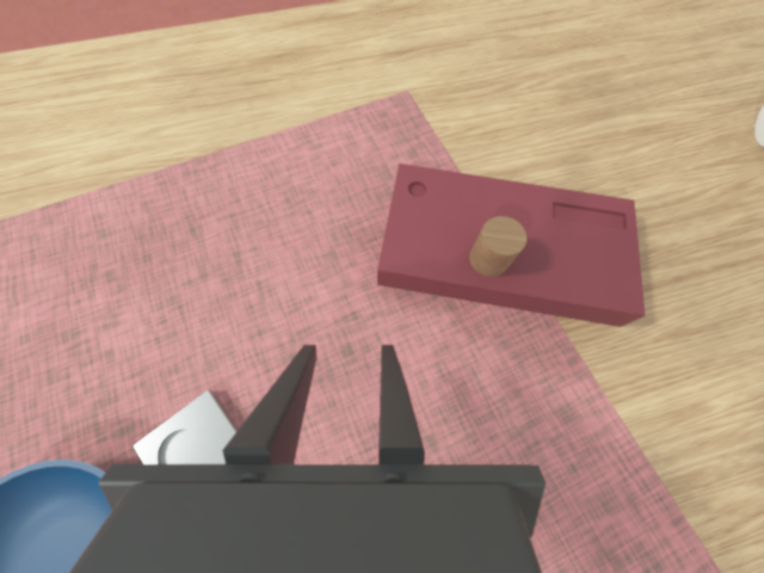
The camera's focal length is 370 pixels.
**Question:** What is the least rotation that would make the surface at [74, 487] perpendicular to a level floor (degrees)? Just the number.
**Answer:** 50

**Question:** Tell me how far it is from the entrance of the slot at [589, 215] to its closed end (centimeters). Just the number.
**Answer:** 0.3

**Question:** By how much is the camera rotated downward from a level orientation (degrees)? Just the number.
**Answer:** 68

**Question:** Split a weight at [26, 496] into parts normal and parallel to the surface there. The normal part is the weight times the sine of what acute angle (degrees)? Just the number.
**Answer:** 44

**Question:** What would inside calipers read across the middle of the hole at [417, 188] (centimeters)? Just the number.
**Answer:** 1.3

